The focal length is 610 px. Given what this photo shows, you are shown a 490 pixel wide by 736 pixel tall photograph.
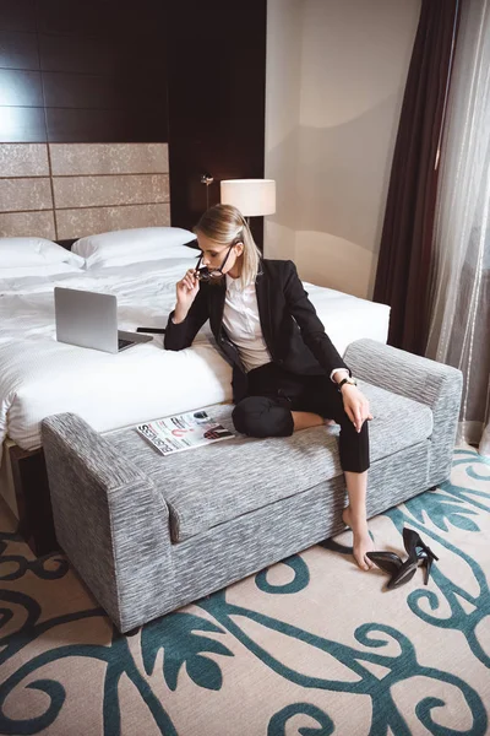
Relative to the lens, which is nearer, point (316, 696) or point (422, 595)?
point (316, 696)

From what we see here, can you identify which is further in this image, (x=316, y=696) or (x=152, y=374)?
(x=152, y=374)

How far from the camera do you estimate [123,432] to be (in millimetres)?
1964

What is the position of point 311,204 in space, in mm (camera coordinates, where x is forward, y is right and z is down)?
(4148, 451, -1105)

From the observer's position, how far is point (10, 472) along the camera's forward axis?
1975 millimetres

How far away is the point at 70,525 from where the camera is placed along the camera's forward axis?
177 cm

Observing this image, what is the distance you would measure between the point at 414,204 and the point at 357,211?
2.00ft

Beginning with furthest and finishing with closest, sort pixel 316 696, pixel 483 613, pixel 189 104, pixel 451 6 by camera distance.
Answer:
pixel 189 104, pixel 451 6, pixel 483 613, pixel 316 696

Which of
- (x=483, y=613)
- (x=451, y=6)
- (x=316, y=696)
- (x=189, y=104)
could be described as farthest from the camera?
(x=189, y=104)

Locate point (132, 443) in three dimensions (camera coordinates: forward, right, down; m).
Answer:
(1.89, -0.34, 0.23)

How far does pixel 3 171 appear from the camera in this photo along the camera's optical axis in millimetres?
3223

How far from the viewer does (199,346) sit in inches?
88.4

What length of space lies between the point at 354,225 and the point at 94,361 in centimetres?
236

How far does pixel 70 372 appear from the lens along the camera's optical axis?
1.93 meters

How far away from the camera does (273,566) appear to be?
193cm

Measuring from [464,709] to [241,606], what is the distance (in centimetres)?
63

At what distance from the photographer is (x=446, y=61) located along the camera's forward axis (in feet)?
9.56

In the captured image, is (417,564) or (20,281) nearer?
(417,564)

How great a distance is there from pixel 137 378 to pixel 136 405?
0.29 ft

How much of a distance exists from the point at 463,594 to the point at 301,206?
302 cm

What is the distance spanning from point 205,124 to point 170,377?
7.61 ft

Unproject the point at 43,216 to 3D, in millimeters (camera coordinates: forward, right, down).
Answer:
(3416, -1121, -842)

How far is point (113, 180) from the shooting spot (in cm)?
360
